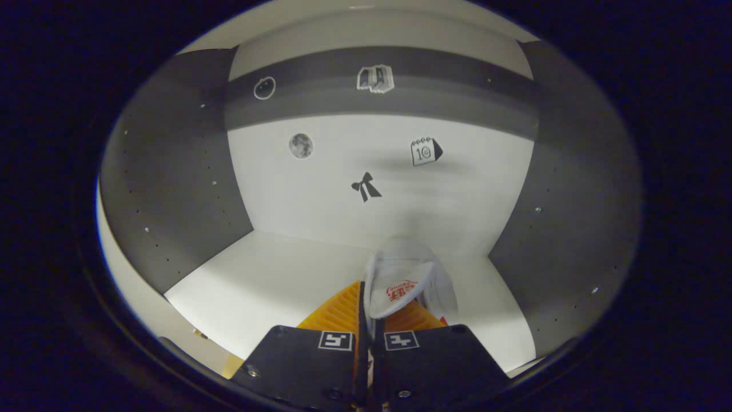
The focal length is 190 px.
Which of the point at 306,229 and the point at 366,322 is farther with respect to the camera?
the point at 306,229

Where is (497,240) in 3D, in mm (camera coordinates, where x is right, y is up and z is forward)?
(230, -60, 258)

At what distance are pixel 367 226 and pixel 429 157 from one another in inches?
6.00

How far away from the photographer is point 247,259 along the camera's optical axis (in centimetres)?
25.6

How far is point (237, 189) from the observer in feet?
0.936

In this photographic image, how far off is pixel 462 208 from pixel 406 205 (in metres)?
0.085

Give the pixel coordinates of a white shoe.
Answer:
[409, 280]

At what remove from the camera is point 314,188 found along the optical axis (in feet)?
0.868

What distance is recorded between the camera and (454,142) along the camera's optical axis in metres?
0.194

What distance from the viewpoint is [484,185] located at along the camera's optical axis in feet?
0.708

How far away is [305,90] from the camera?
0.181 metres

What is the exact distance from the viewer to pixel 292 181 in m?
0.264

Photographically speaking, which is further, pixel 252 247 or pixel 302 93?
pixel 252 247

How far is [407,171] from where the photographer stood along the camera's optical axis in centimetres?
22.7

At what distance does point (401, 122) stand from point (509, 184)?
7.24 inches

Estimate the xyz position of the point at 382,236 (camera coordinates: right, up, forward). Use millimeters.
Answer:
(24, -47, 294)

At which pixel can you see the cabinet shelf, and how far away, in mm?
(269, 280), 219 mm

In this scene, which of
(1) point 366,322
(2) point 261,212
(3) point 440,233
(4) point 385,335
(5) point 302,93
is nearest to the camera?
(4) point 385,335

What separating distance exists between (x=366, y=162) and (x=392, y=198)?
66mm
